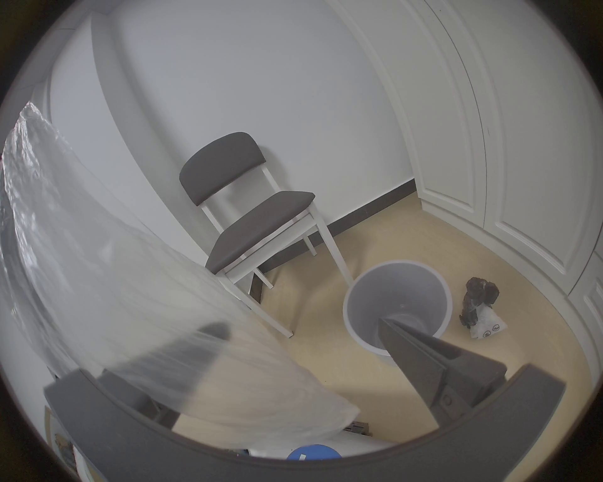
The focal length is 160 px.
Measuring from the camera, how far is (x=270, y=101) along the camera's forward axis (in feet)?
2.08

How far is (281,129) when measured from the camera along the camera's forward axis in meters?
0.71

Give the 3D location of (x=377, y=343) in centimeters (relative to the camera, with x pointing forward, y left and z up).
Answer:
(42.6, -23.9, -31.9)

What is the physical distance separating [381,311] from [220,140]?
916mm

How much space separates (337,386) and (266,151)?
1017 millimetres

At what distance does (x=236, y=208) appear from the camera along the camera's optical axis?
34.51 inches

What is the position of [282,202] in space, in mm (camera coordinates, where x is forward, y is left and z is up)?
(536, 62, 129)

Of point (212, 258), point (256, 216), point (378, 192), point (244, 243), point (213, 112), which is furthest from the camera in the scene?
point (378, 192)

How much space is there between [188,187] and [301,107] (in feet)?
2.16

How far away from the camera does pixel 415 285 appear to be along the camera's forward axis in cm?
35.4

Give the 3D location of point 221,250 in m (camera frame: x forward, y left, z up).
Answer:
(0.467, 0.245, -0.029)

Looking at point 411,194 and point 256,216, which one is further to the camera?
point 411,194

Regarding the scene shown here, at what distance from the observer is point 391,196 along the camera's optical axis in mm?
947

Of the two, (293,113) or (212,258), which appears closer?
(212,258)

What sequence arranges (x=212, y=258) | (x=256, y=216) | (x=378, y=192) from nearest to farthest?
(x=212, y=258) → (x=256, y=216) → (x=378, y=192)

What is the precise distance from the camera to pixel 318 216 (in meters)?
0.49

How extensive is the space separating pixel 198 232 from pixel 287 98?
2.581 ft

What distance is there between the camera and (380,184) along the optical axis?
2.975 feet

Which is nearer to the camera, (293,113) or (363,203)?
(293,113)

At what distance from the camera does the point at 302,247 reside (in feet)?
3.41

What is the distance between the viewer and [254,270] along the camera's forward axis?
2.853 feet

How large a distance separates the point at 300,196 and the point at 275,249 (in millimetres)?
180

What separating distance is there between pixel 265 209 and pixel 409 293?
54.2 cm
